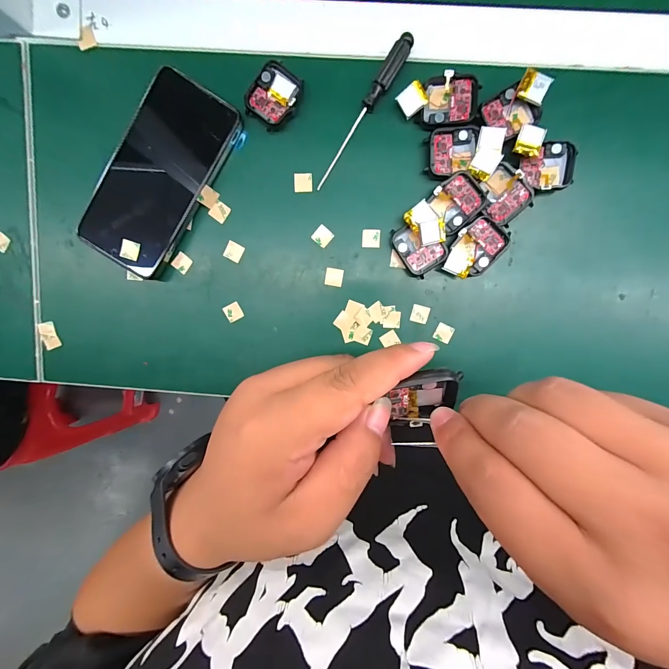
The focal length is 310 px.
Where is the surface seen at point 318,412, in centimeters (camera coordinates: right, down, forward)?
(-0.6, 3.1, 12.5)

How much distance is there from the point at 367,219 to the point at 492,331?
15.0 centimetres

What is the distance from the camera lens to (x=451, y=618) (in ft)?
0.520

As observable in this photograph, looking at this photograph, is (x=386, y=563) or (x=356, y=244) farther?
(x=356, y=244)

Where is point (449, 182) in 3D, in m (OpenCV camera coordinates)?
(0.093, -0.123, 0.254)

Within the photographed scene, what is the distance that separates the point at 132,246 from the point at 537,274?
353mm

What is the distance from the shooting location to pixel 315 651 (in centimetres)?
14.7

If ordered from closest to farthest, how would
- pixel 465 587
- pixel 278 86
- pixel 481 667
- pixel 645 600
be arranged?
pixel 645 600 → pixel 481 667 → pixel 465 587 → pixel 278 86

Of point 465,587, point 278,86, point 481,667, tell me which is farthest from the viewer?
point 278,86

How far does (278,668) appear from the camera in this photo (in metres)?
0.143

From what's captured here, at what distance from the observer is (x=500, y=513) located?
11.1 centimetres

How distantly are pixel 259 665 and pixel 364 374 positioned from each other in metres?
0.145

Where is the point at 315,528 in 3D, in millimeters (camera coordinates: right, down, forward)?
(-8, 83, 135)

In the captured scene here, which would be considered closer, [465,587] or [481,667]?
[481,667]

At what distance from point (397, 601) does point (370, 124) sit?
0.332m

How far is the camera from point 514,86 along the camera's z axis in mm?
248

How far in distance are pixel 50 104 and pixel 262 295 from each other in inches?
9.93

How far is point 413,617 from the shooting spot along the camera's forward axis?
0.159 m

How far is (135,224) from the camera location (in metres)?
0.271

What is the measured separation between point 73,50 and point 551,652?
20.43 inches

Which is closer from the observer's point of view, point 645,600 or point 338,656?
point 645,600

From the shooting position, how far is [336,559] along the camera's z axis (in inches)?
7.40

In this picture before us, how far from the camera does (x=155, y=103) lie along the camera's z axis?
0.264 meters
